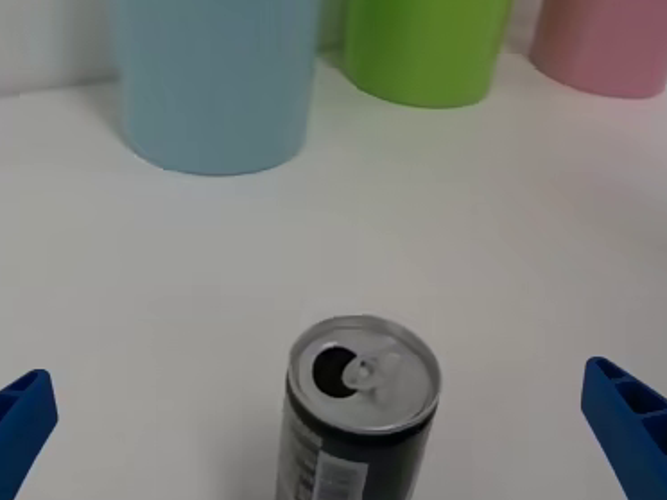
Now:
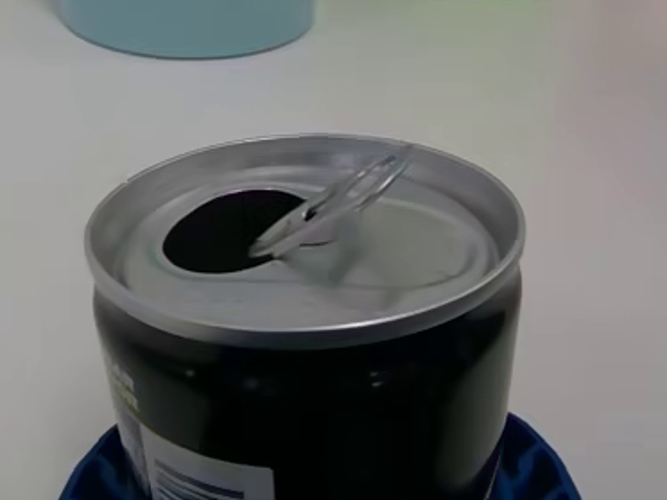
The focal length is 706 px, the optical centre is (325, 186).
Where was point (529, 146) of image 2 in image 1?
[456, 238]
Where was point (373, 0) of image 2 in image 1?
[348, 113]
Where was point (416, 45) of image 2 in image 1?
[381, 155]
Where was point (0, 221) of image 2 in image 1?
[129, 303]
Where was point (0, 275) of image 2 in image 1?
[140, 338]
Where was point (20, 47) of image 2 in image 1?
[102, 165]
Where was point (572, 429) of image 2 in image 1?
[470, 418]
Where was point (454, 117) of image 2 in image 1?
[407, 217]
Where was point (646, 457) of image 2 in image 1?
[507, 432]
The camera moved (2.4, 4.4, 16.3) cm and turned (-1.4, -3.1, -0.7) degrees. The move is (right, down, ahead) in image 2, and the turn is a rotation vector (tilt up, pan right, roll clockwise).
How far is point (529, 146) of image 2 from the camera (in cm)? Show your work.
Match in image 1: (456, 238)
Lens distortion: small
Corrected for the turn = (456, 238) rotated by (1.4, 3.1, 0.7) degrees = (495, 223)
Shift in y = 223 - 146 = 77 px
Pixels from centre = 223 - 186 = 37 px
Depth = (focal length × move down - pixels from centre × move ahead) / shift = (706 × 4.4 - 37 × 16.3) / 77 = (3106.4 - 603.1) / 77 = 2503.3 / 77 = 32.5 cm
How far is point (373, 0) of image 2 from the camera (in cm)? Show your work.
Match in image 1: (348, 113)
Lens distortion: small
Corrected for the turn = (348, 113) rotated by (1.4, 3.1, 0.7) degrees = (387, 96)
Shift in y = 96 - 0 = 96 px
Pixels from centre = 96 - 186 = -90 px
Depth = (focal length × move down - pixels from centre × move ahead) / shift = (706 × 4.4 - (-90) × 16.3) / 96 = (3106.4 - (-1467)) / 96 = 4573.4 / 96 = 47.6 cm
